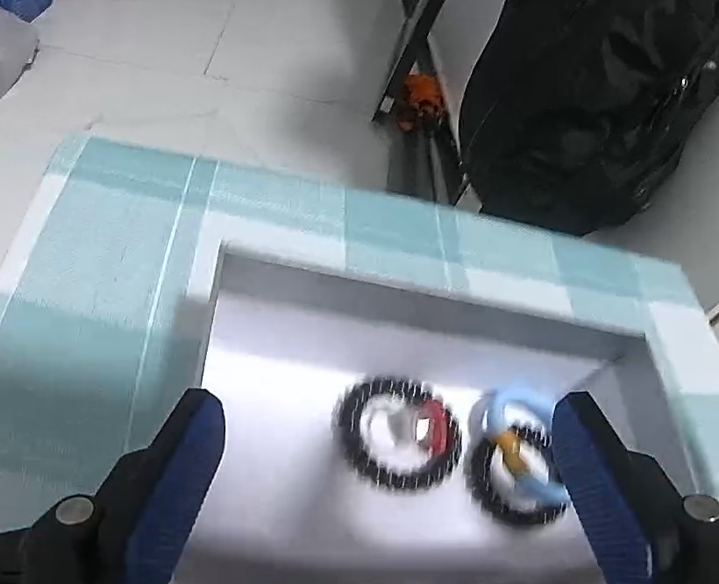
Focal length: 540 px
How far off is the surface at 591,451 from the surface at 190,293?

7.1 inches or so.

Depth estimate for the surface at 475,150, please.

That's 23.3 inches.

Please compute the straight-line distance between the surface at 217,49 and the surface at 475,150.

About 32.4 inches apart.

